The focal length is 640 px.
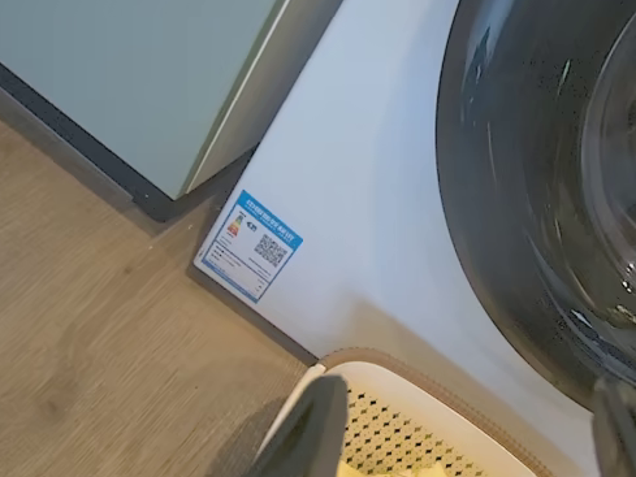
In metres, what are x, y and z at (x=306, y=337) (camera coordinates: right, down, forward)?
(-0.010, 0.102, 0.666)

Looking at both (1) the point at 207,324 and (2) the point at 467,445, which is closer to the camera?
(2) the point at 467,445

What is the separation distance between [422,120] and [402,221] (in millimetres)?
91

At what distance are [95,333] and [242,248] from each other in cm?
15.0

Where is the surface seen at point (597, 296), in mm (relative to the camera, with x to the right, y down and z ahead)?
(211, 44, 455)

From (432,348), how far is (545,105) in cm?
26.5

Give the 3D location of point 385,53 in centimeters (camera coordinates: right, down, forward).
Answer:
(4.9, -13.0, 46.8)

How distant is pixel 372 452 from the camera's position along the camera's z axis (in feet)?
1.938

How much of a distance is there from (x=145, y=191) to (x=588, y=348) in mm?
463

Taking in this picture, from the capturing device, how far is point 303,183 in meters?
0.563

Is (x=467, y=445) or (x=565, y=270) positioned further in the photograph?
(x=467, y=445)

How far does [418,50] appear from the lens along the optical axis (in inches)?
17.84

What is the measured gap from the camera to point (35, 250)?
0.663 meters

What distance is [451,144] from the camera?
0.442m

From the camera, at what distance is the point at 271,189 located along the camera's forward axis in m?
0.584

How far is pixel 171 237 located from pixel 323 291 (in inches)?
7.97

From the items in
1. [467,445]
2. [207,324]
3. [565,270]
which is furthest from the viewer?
[207,324]

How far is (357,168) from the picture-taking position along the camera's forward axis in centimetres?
52.7

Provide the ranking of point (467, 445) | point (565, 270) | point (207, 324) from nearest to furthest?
point (565, 270)
point (467, 445)
point (207, 324)

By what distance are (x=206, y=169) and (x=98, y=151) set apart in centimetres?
12.7

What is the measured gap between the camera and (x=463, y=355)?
1.893 feet

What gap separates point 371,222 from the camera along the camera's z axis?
0.550 m
